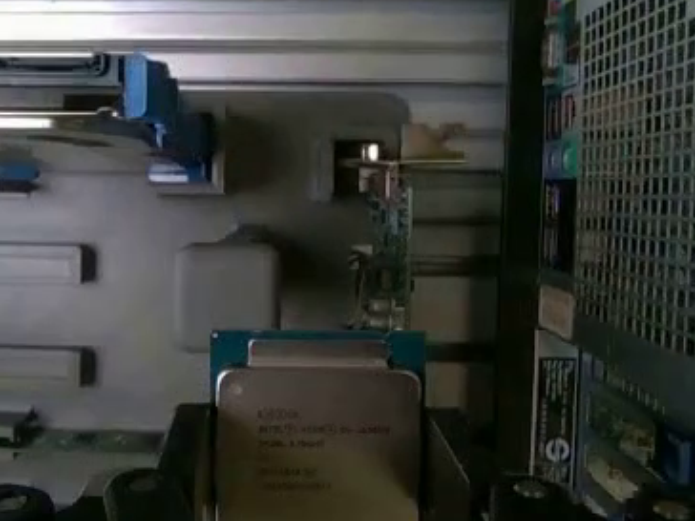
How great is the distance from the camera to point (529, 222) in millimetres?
334

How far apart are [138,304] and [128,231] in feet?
0.108

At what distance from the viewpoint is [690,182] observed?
214 millimetres

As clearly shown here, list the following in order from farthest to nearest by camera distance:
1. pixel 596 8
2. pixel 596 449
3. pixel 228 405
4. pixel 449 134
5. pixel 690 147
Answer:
pixel 449 134 → pixel 596 449 → pixel 596 8 → pixel 690 147 → pixel 228 405

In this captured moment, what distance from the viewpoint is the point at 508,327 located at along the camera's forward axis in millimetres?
337

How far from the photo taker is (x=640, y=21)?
0.792 ft

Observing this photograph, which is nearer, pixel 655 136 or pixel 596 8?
pixel 655 136

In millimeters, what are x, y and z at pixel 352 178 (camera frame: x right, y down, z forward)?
(1, -33, 299)

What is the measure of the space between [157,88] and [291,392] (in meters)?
0.085

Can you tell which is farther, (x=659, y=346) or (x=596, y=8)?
(x=596, y=8)

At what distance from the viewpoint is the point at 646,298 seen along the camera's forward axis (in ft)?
0.784

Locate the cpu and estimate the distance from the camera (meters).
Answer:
(317, 455), 0.142 meters

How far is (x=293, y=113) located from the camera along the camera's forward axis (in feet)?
1.096

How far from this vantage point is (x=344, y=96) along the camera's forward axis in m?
0.336

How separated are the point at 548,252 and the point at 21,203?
23.1 cm

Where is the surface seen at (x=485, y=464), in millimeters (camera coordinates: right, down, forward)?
(22, 33, 126)

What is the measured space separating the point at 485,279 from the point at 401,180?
0.342 ft

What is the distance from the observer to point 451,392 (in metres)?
0.353
